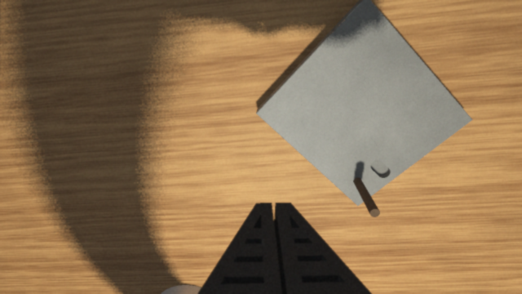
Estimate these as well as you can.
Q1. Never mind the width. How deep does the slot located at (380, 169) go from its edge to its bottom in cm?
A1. 0.5

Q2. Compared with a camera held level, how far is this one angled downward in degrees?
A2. 68

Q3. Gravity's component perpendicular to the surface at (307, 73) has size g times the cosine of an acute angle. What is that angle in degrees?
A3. 0

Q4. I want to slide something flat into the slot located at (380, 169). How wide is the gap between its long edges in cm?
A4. 1.0

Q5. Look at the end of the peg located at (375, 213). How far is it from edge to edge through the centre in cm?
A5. 0.7

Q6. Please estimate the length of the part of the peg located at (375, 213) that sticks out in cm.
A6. 4.4

